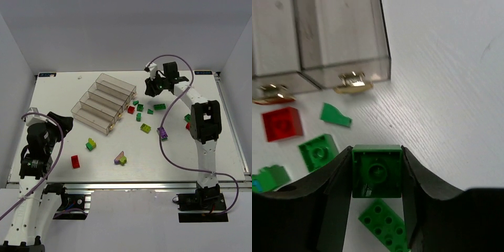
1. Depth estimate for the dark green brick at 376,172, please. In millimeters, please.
129
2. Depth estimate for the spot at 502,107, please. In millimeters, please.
228
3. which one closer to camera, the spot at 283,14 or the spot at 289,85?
spot at 289,85
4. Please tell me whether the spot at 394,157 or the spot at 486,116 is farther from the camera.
spot at 486,116
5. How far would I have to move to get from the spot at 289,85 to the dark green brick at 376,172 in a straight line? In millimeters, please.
136
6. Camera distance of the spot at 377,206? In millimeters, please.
219
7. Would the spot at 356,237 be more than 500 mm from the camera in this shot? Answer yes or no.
no
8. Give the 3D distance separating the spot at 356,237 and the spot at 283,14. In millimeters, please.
274
